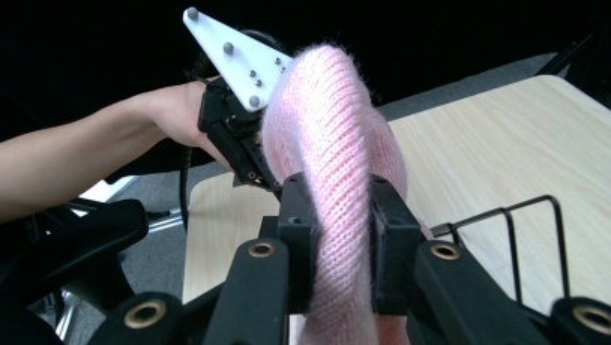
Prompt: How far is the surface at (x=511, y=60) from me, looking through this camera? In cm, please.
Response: 133.7 cm

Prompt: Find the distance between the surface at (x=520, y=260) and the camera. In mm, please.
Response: 336 mm

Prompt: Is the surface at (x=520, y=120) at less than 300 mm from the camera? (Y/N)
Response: N

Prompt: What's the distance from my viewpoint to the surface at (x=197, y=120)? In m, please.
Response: 0.259 m

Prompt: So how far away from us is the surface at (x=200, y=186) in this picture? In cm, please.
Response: 52.0 cm

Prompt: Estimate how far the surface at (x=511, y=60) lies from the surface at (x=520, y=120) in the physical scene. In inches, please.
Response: 43.3 in

